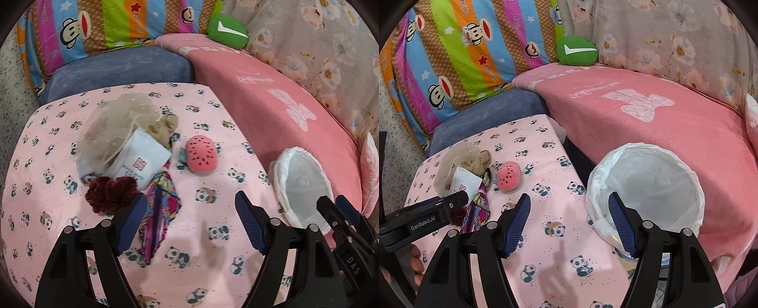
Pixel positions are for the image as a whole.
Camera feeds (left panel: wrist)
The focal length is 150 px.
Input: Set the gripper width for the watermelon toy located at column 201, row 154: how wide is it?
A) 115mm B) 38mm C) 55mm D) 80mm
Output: C
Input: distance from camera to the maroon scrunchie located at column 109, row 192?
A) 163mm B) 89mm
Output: A
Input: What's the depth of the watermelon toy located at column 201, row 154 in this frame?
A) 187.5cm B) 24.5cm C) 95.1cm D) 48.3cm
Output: B
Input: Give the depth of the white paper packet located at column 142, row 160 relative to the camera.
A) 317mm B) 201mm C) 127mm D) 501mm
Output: B
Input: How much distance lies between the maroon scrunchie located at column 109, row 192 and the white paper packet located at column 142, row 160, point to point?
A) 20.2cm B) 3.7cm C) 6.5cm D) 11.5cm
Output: C
